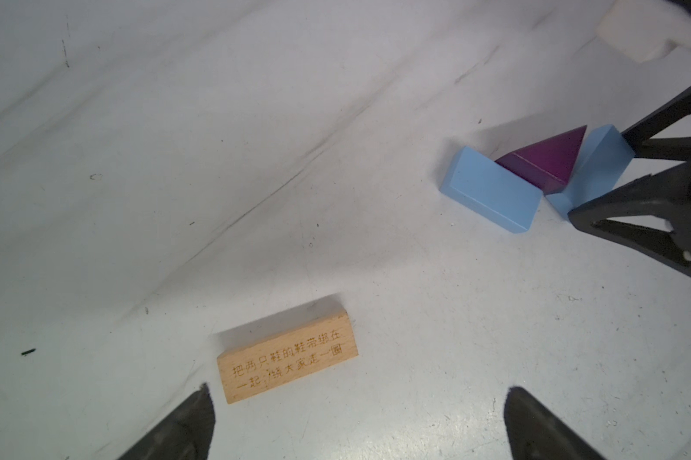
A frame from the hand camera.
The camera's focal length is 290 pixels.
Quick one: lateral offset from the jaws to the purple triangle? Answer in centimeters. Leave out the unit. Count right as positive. +11.7
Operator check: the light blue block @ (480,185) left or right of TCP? right
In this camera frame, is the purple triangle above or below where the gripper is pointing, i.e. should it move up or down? up
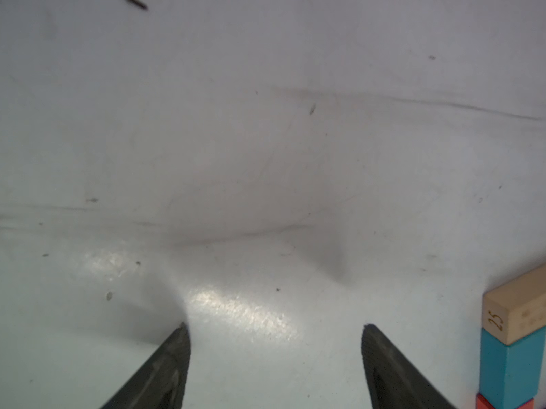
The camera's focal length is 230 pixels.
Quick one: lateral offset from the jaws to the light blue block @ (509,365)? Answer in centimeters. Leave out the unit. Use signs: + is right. +14.7
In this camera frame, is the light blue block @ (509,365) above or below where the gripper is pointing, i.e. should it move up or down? down
